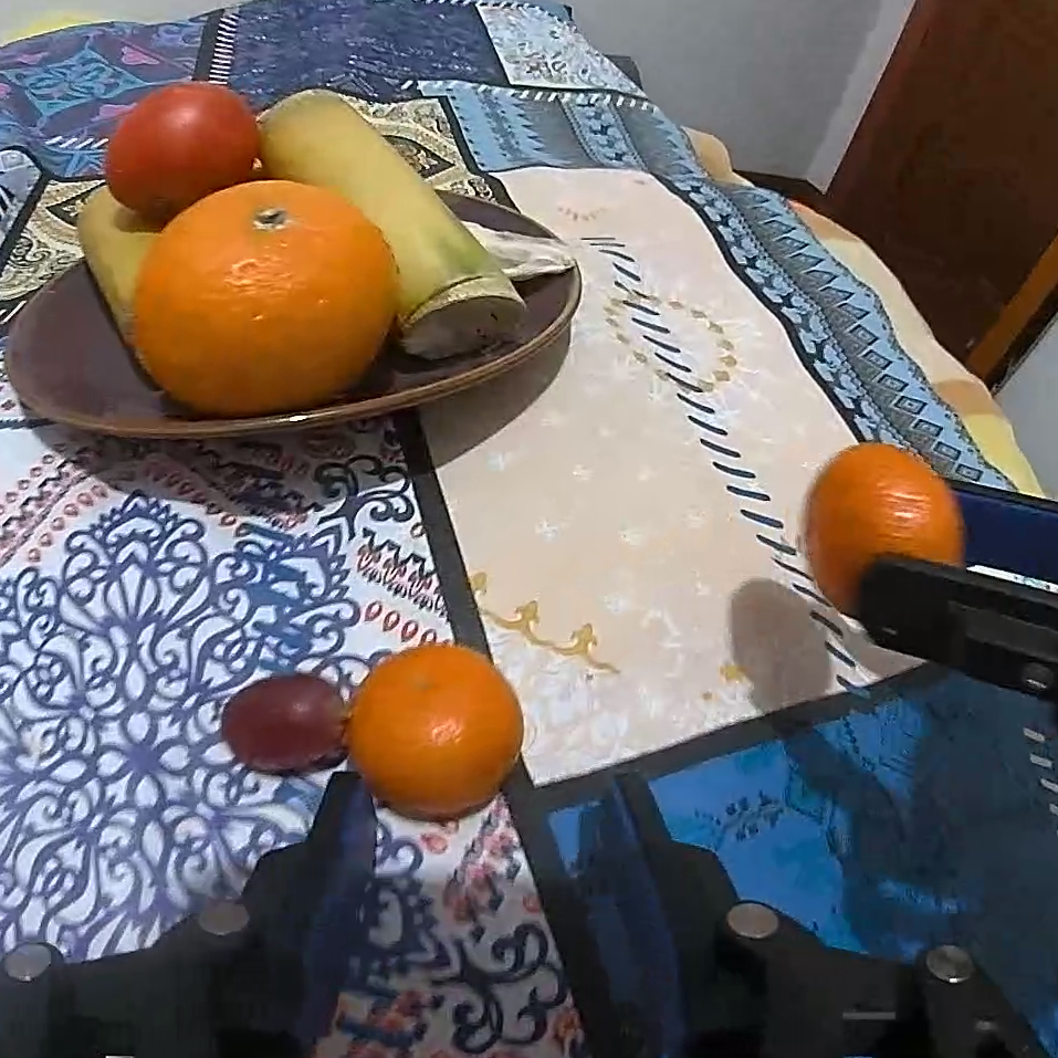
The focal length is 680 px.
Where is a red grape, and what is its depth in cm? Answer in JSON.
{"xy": [285, 721], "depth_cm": 12.7}
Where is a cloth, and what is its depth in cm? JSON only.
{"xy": [70, 614], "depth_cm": 14.0}
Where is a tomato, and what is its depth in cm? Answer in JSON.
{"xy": [182, 146], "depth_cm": 15.0}
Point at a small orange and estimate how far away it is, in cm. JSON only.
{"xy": [437, 730], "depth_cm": 12.2}
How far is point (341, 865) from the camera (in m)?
0.094
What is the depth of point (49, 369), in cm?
16.3
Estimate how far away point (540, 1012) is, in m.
0.117
